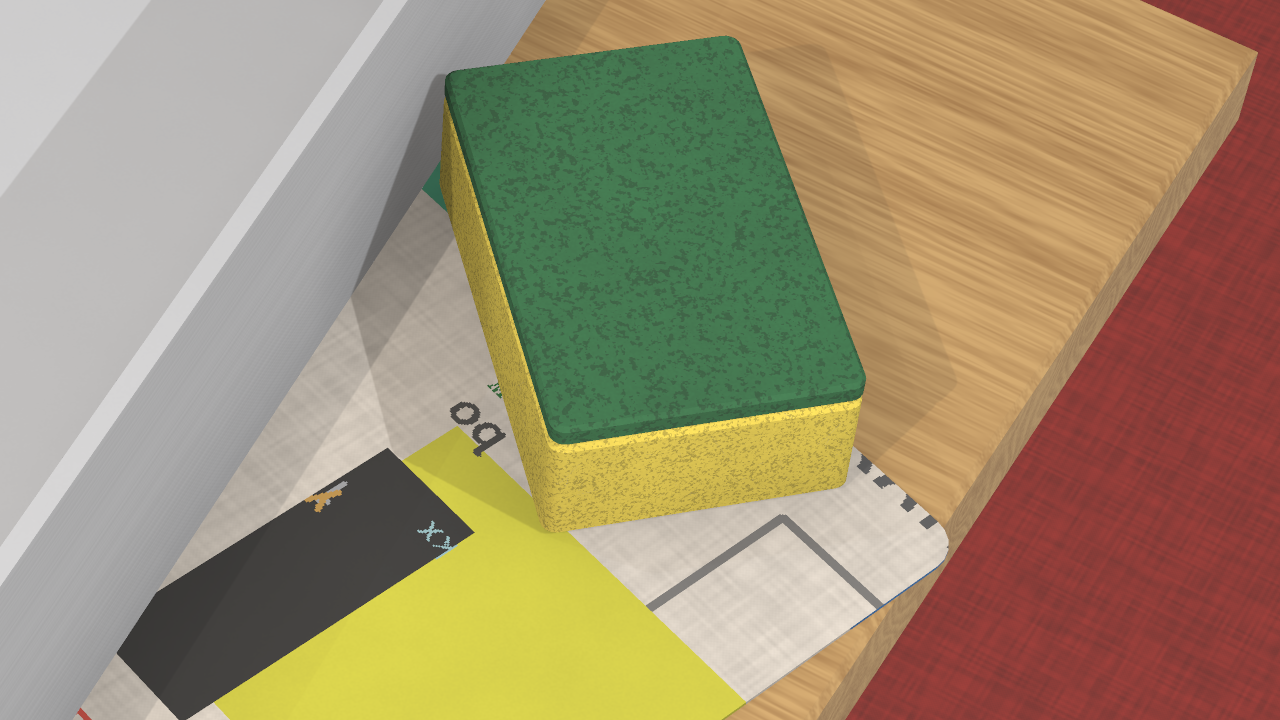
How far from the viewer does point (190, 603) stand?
0.796 m

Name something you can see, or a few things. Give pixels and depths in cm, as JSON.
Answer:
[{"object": "sponge", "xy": [647, 283], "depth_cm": 81.4}]

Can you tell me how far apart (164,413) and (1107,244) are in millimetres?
251

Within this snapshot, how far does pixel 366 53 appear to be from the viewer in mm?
802

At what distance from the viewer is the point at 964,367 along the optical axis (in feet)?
2.813

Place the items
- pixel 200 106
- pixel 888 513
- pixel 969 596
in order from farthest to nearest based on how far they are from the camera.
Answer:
pixel 969 596, pixel 200 106, pixel 888 513

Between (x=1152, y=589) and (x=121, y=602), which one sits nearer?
(x=121, y=602)

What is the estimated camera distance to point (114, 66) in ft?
2.929

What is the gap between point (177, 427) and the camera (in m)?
0.770

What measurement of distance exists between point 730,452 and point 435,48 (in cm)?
12.2

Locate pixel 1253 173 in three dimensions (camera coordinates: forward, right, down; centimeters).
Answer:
(204.4, 34.4, -10.5)

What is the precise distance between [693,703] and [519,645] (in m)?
0.040

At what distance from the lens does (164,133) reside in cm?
88.0

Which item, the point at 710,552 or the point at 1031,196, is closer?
the point at 710,552

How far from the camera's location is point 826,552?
81.8 cm

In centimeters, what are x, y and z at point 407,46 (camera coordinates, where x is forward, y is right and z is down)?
(82.6, -5.3, -7.1)

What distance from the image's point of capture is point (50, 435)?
2.685ft

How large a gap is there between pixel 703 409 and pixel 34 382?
6.12 inches
